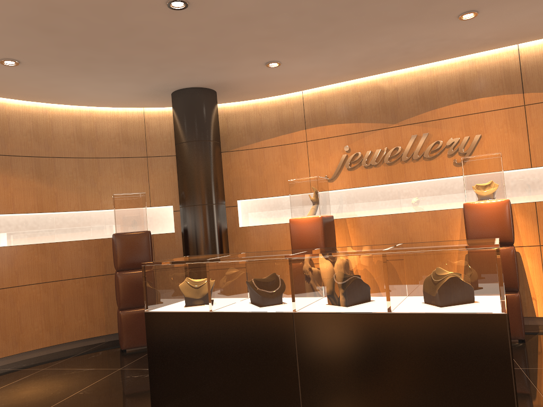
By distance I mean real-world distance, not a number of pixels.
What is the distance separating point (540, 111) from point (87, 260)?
6081 millimetres

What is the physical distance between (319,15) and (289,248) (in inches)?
138

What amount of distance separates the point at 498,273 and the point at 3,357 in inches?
225

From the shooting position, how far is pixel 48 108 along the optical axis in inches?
252

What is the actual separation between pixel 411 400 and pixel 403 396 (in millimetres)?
45

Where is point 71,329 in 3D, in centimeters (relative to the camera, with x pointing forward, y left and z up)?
(632, 268, -170)

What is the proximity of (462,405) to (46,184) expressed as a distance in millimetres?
5649

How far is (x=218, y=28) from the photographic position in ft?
14.5

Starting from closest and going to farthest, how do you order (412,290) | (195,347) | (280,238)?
(412,290)
(195,347)
(280,238)

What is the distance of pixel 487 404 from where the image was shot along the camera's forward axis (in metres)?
2.56

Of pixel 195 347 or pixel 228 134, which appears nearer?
pixel 195 347

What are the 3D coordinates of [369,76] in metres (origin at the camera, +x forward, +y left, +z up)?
(6.39, -1.34, 1.73)

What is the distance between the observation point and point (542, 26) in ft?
16.5

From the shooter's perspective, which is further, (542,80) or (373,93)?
(373,93)

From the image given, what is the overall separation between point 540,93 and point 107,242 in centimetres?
589

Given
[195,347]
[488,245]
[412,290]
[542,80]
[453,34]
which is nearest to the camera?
[488,245]

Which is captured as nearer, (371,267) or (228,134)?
(371,267)

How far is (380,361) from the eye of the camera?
2.82m

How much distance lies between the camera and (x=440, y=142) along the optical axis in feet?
19.5

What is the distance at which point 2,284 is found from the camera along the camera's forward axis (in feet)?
19.0

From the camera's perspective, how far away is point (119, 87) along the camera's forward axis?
231 inches

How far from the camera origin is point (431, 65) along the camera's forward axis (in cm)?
604

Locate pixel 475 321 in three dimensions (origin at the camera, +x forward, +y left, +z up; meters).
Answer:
(2.59, -1.12, -0.65)
